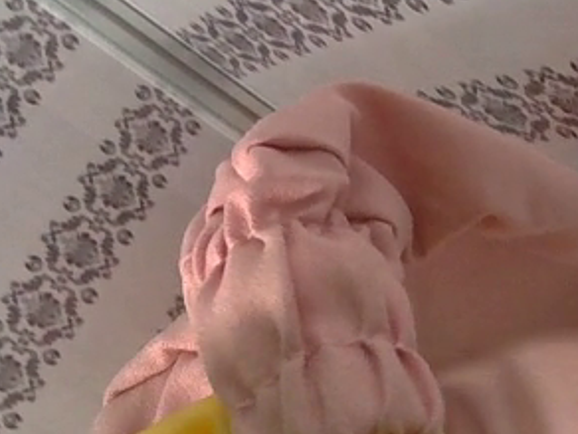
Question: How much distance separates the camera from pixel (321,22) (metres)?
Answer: 0.52

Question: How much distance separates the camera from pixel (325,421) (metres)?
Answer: 0.07

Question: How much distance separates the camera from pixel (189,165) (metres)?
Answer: 0.72

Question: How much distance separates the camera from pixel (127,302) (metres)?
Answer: 0.70

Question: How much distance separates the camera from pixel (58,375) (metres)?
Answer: 0.68

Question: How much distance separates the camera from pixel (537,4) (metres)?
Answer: 0.39

